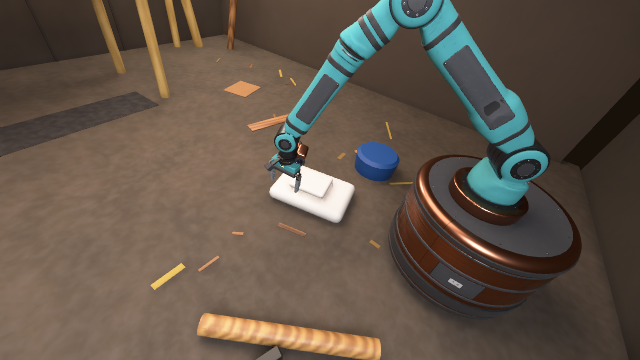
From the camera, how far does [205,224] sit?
49.44 inches

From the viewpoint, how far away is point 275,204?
4.633ft

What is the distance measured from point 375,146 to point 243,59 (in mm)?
2020

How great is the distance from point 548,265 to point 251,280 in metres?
1.027

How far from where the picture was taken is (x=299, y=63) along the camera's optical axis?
10.103 feet

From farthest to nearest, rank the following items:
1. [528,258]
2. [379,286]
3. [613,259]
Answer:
[613,259], [379,286], [528,258]

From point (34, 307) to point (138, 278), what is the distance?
11.97 inches

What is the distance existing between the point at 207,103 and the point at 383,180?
148.9 centimetres

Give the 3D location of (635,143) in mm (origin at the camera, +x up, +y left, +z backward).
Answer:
(233, -2018, -1694)

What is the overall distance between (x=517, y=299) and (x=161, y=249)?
1.395 meters

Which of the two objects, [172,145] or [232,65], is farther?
[232,65]

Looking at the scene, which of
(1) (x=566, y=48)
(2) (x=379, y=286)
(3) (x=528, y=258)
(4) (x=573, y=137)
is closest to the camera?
(3) (x=528, y=258)

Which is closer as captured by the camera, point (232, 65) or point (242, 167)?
point (242, 167)

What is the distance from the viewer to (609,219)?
1.565 metres

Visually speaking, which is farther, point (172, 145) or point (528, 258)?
point (172, 145)

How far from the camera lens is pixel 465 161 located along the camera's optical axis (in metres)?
1.172

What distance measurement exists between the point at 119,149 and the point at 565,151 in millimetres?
3212

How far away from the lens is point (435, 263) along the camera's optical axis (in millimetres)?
967

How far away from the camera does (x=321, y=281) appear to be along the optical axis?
3.696 ft

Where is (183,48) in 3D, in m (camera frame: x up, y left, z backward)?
(1.443, 1.498, -2.906)

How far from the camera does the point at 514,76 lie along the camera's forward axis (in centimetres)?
207.5

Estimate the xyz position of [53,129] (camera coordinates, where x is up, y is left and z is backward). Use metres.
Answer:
(0.305, 1.610, -1.600)

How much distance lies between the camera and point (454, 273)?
0.923 metres
